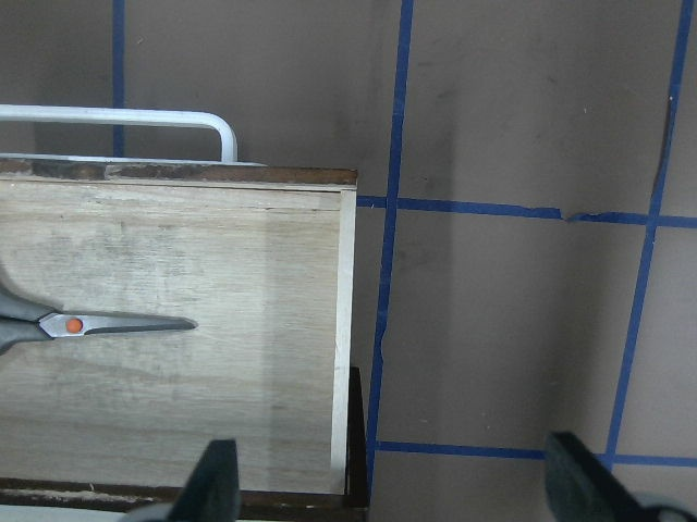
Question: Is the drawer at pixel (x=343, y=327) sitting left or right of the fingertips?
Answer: Left

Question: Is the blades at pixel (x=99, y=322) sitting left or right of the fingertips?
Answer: Left

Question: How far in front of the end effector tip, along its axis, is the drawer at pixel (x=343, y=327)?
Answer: 151 millimeters

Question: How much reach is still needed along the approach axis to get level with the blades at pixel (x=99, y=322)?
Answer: 191 millimeters

